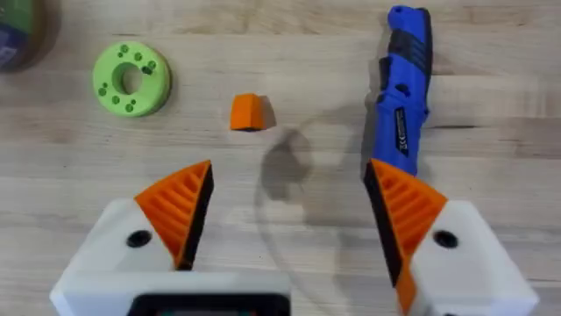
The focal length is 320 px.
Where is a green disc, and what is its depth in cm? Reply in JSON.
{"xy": [129, 53], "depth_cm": 37.0}
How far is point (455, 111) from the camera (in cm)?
36.3
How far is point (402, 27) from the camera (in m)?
0.333
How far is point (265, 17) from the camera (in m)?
0.376
